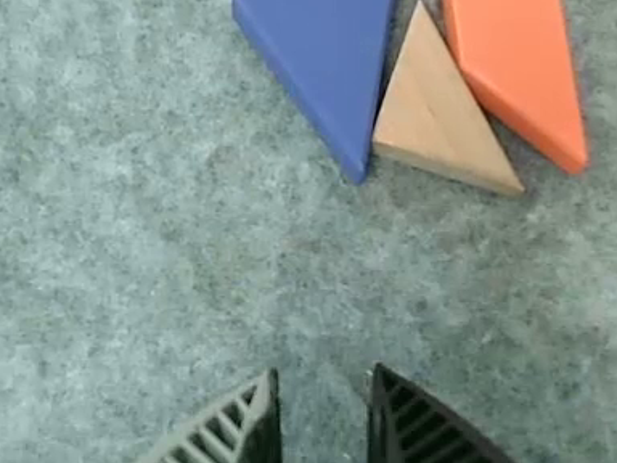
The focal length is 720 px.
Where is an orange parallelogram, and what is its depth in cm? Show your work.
Pixel: (508, 37)
Opposite edges: (450, 54), (565, 34)
Size in the image = √((565 − 450)² + (54 − 34)²) = 117 px
Physical size ≈ 2.6 cm
Depth = focal length × physical size ÷ size in the image = 720 × 2.6 ÷ 117 = 16.0 cm
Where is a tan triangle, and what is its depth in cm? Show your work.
Pixel: (433, 118)
Opposite edges: (373, 149), (473, 95)
Size in the image = √((473 − 373)² + (149 − 95)²) = 114 px
Physical size ≈ 2.4 cm
Depth = focal length × physical size ÷ size in the image = 720 × 2.4 ÷ 114 = 15.2 cm
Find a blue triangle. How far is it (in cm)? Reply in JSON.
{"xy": [330, 28], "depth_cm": 15.7}
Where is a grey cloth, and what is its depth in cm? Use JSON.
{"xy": [40, 237], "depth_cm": 15.6}
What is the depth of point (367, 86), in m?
0.15
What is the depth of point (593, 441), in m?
0.15
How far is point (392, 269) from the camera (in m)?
0.16
